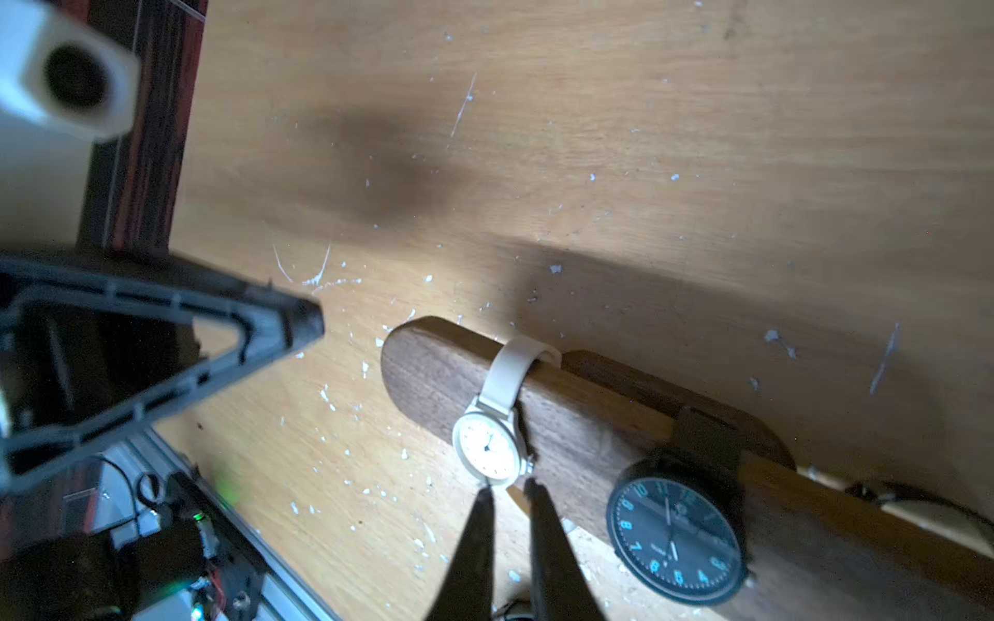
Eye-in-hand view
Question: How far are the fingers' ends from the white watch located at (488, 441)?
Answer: 43 mm

